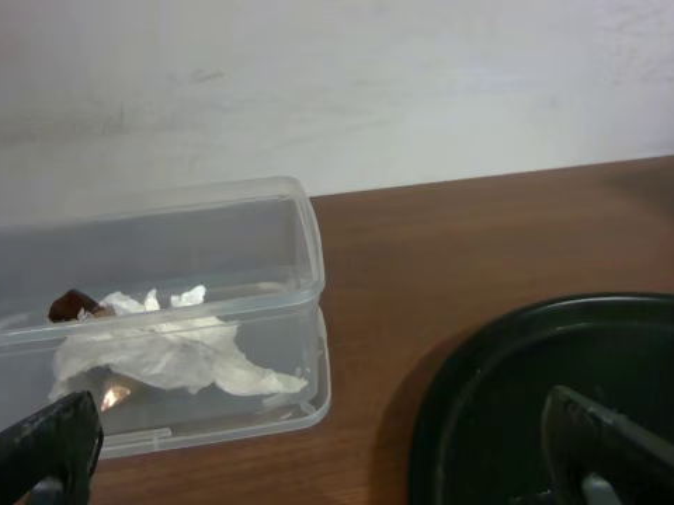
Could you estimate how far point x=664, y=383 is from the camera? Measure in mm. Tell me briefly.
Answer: Looking through the camera, point x=664, y=383 is about 314 mm away.
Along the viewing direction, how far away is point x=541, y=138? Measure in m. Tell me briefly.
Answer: From the lens, point x=541, y=138 is about 0.643 m away.
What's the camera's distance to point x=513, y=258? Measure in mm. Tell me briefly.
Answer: The estimated depth of point x=513, y=258 from the camera is 465 mm.
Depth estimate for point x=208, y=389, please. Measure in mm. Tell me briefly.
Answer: The camera sees point x=208, y=389 at a depth of 298 mm.
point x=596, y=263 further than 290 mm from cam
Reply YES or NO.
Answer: YES
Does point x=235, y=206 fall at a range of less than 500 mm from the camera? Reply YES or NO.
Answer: YES
